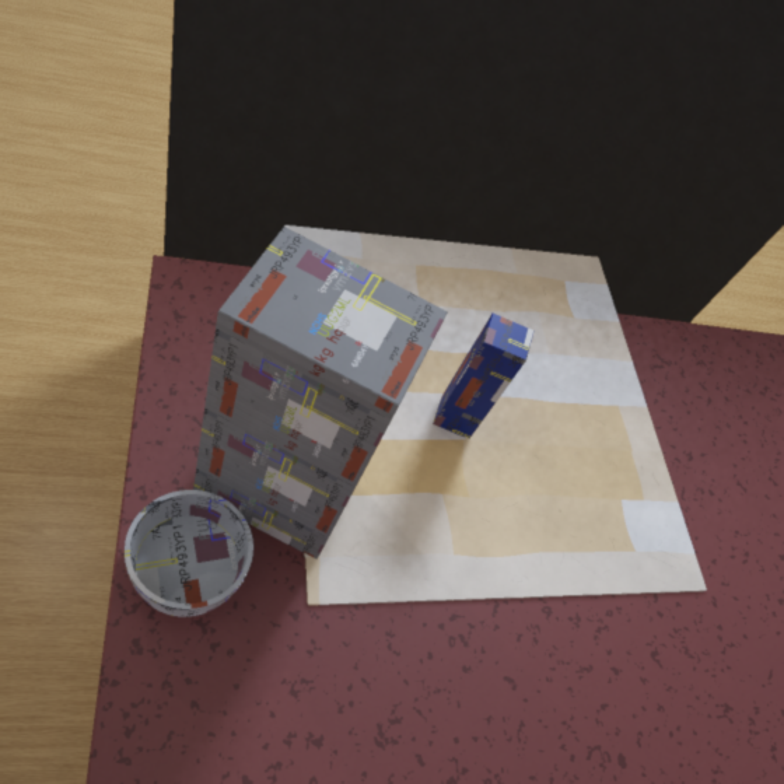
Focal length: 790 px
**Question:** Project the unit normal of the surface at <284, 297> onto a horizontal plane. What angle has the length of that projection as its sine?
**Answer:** 0°

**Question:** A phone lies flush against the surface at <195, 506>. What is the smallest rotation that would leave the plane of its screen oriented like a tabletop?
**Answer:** 82°

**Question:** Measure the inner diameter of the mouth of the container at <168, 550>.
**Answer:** 3.3 inches

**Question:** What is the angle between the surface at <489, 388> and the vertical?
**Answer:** 0°

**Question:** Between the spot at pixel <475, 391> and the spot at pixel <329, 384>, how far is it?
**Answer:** 10.0 inches

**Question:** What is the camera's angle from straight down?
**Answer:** 36°

